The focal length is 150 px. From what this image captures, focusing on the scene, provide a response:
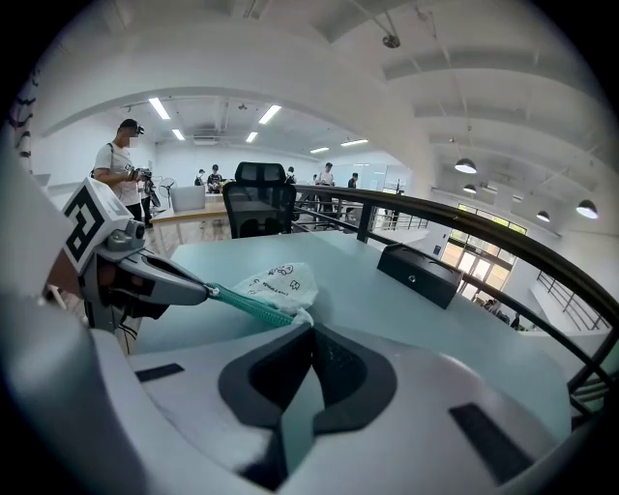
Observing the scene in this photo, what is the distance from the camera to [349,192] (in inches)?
32.62

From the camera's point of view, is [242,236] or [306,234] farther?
[242,236]

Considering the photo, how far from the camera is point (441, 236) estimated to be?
15.908ft

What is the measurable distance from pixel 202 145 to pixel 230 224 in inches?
217.19

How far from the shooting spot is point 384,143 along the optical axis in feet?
8.904

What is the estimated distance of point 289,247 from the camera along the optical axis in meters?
0.575

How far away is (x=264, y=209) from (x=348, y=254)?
2.450 feet

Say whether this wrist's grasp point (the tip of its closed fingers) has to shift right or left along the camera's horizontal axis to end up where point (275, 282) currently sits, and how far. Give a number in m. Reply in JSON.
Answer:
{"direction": "left", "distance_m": 0.057}

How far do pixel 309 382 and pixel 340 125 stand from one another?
3159 millimetres

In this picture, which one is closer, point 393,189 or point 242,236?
point 242,236

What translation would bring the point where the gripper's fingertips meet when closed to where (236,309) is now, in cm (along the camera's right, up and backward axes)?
(-13.9, -6.2, -15.3)

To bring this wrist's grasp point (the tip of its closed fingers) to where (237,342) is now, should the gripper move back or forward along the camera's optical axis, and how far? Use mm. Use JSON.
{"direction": "back", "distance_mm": 39}

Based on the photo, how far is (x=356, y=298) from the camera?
33.6cm

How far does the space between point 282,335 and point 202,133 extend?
6.529 metres

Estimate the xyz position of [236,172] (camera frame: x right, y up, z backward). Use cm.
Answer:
(-51.3, 54.7, -87.6)

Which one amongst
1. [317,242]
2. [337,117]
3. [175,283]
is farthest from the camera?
[337,117]

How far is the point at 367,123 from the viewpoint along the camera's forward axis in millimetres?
2252

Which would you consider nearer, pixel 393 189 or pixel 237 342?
pixel 237 342

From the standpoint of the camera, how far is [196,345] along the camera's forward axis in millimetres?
173

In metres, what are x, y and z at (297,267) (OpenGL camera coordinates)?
(-0.026, -0.031, -0.286)

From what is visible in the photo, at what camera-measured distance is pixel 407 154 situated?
3252 mm

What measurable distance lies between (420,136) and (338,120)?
10.756ft

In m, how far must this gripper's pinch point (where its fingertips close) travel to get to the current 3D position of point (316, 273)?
0.314

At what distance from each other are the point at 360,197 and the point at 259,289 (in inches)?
29.30

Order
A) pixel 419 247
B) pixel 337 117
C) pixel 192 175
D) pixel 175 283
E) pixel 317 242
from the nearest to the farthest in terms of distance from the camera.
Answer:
pixel 175 283 → pixel 317 242 → pixel 337 117 → pixel 192 175 → pixel 419 247

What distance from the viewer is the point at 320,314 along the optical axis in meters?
0.280

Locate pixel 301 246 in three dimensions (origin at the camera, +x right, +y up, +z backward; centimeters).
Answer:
(-3.9, 2.2, -59.4)
